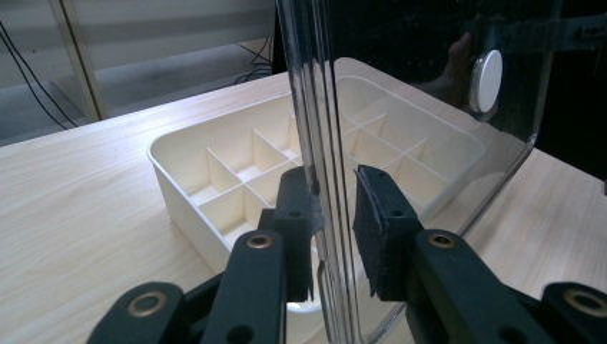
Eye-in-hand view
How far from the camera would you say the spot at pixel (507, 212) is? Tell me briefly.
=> About 14.8 inches.
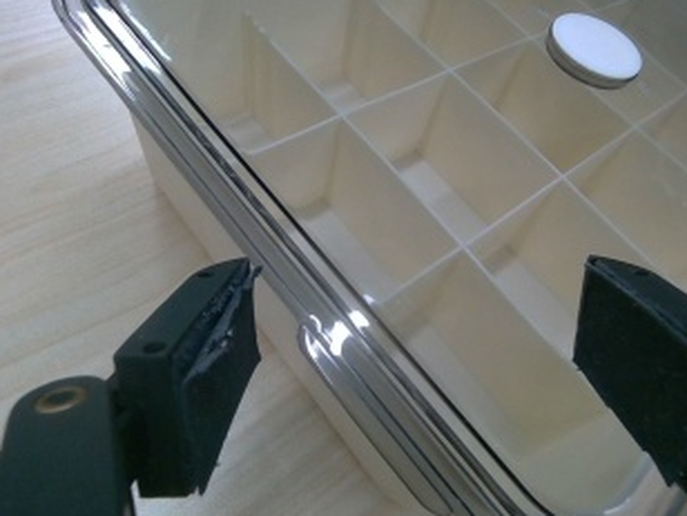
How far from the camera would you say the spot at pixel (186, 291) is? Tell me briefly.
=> About 3.3 inches.
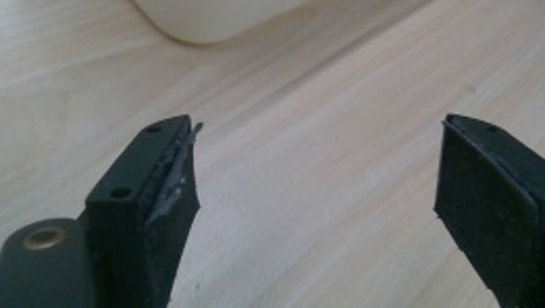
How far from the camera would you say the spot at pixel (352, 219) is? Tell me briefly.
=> About 7.2 inches.
